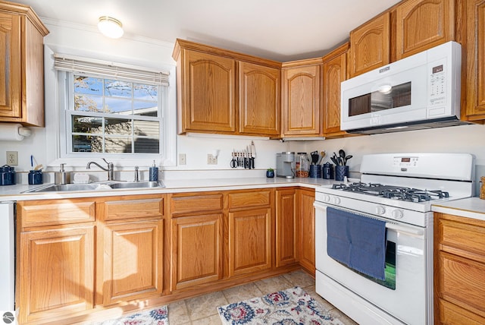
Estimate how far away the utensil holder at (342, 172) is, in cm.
241.4
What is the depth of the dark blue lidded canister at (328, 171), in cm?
258.8
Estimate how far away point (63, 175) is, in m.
1.94
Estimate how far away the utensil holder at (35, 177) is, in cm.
185.9
